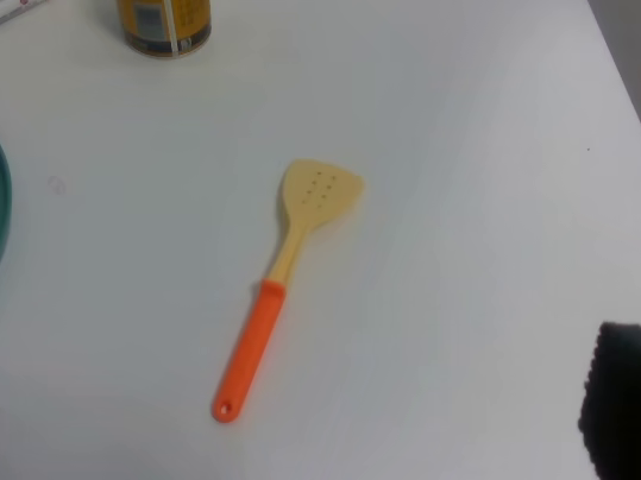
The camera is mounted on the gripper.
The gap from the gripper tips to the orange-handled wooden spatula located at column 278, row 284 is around 0.275 m.
